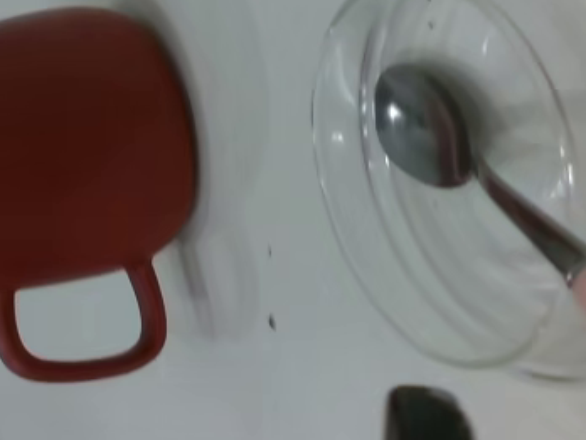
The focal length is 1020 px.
Let me know how far beyond the spot at x=440, y=27 the spot at x=312, y=54 sits along the viewing direction. (in cm) Answer in a sentence.
=> From the viewpoint, the spot at x=312, y=54 is farther than the spot at x=440, y=27 by approximately 4.6 cm.
does the camera sit more than 59 cm from the spot at x=378, y=272
True or false?
=> False
Could you estimate how far the spot at x=396, y=226 is from the camera? (in cm) Answer in a sentence.
=> The scene depth at the spot at x=396, y=226 is 25.0 cm.
I want to know how far the spot at x=234, y=142 is from the camera. (in cm) Answer in a sentence.
=> Relative to the camera, the spot at x=234, y=142 sits at a depth of 31.3 cm.
